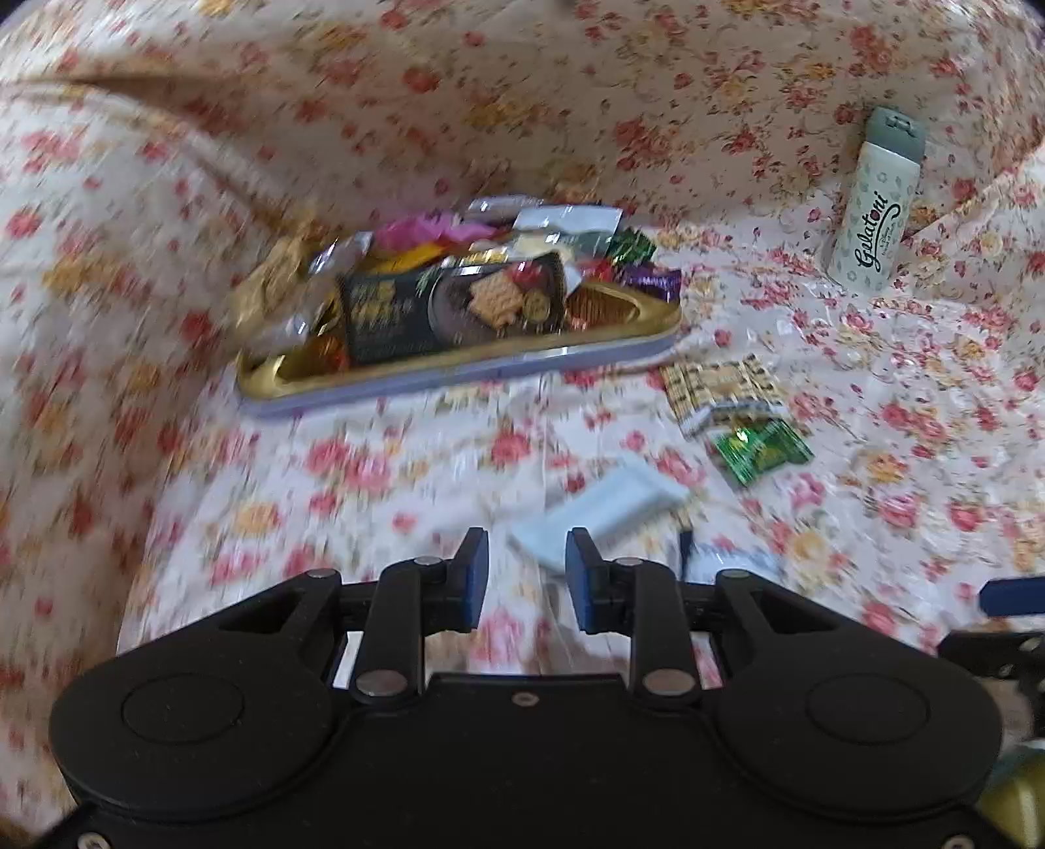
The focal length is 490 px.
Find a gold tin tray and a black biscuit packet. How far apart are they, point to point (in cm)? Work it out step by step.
Gold tin tray: at (626, 322), depth ≈ 28.9 cm
Black biscuit packet: at (426, 311), depth ≈ 27.7 cm
Offset in the image plane ≈ 12.0 cm
Depth offset = 28.9 − 27.7 = 1.2 cm
Distance = √(offset in the image plane² + depth offset²) = √(12.0² + 1.2²) = 12.1 cm
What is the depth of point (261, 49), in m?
0.23
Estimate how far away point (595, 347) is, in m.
0.29
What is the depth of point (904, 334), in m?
0.32
